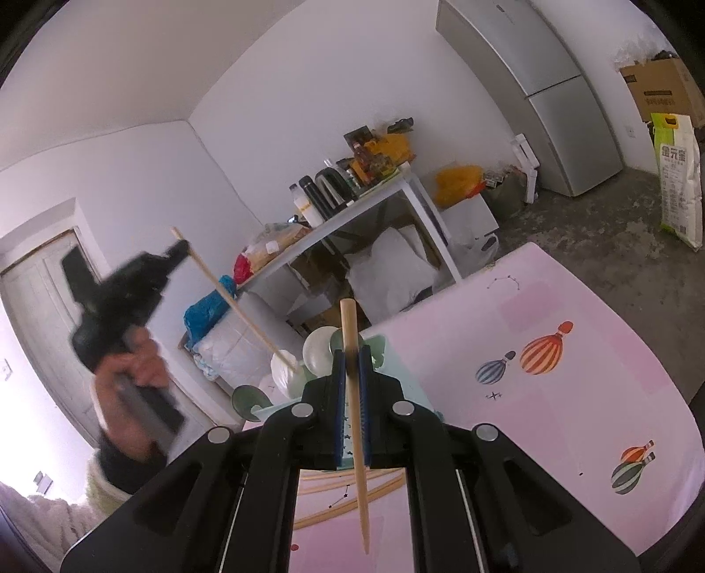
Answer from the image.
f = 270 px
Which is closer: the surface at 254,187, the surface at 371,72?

the surface at 371,72

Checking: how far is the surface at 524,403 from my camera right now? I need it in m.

roughly 0.24 meters

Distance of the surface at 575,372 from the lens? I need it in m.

roughly 0.22 meters

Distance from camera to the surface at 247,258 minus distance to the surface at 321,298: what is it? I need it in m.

roughly -0.21 meters

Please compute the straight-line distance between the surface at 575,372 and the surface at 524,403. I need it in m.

roughly 0.07 meters

